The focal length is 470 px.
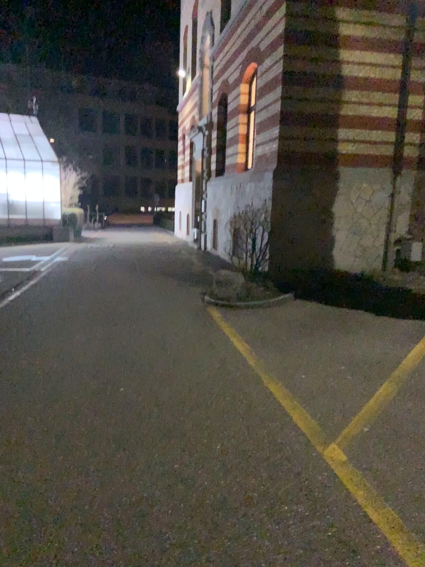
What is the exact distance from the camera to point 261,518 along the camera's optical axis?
2371mm

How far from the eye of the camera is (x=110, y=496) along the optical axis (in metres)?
2.56

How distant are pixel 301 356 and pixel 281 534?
2710mm

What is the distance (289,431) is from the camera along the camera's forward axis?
328 cm

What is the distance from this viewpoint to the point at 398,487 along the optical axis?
8.61ft

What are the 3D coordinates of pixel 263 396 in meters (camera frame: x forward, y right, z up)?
(3.88, 0.43, -0.98)

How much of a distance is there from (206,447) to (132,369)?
166 cm

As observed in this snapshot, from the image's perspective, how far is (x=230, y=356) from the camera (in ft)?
16.3

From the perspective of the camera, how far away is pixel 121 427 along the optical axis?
11.0 feet

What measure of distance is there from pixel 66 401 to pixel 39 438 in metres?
0.62

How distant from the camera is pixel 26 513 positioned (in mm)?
2420

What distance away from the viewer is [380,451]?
9.94ft

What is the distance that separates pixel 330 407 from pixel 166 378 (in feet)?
4.90

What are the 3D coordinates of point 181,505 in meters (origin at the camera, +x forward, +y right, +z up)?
(2.48, -0.16, -1.20)

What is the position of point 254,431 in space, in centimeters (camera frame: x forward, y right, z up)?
(329, 30, -108)

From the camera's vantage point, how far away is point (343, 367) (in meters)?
4.53
